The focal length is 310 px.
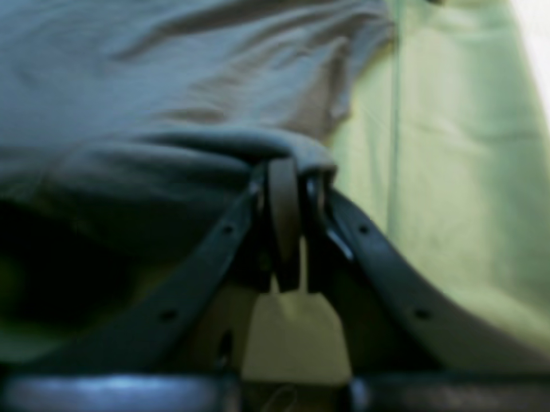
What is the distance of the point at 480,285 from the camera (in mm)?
259

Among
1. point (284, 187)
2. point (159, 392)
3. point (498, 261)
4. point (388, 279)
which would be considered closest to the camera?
point (159, 392)

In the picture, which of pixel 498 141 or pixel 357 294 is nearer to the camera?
pixel 357 294

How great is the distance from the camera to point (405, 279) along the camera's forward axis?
0.210 ft

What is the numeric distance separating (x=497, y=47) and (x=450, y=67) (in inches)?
2.98

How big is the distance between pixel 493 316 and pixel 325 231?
245mm

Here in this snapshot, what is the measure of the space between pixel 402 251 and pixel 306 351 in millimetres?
119

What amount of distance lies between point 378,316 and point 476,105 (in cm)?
36.6

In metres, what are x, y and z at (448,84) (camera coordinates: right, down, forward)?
(0.201, -0.140, 0.349)

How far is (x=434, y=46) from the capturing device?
376 millimetres

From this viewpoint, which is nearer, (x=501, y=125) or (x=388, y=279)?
(x=388, y=279)

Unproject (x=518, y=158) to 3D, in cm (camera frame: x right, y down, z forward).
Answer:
(25.0, -4.9, 30.3)

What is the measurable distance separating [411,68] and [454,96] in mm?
61

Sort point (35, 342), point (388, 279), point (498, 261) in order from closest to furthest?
1. point (388, 279)
2. point (35, 342)
3. point (498, 261)

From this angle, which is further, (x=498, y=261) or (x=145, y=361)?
(x=498, y=261)

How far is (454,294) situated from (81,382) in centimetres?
28.0

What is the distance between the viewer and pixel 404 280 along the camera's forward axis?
0.06 meters

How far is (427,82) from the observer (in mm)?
351

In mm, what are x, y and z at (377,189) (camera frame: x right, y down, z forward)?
(99, -16, 295)

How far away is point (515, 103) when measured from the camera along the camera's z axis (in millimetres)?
330

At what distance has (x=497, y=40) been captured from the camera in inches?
14.76

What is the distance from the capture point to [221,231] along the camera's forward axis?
8.5 cm

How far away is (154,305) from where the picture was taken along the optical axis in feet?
0.20
